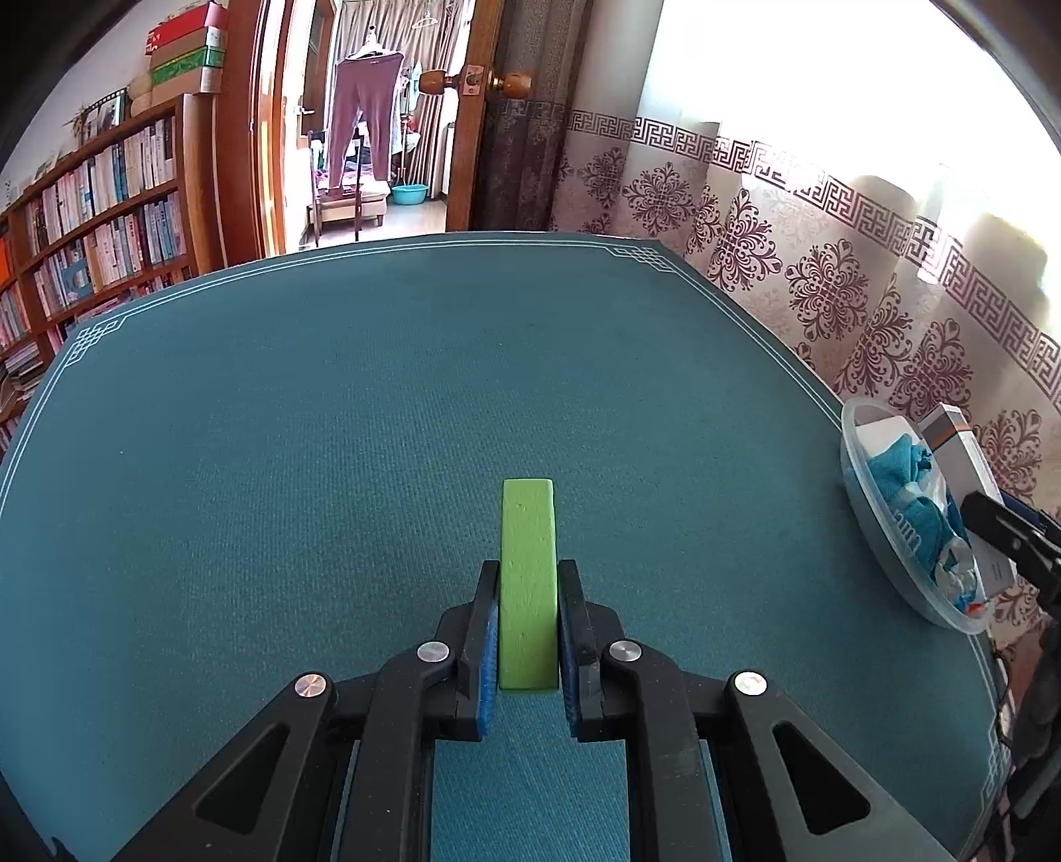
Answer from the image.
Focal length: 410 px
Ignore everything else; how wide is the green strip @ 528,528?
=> In reality, the green strip @ 528,528 is 14 millimetres wide.
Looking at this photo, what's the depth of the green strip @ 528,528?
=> The green strip @ 528,528 sits 110 millimetres from the camera.
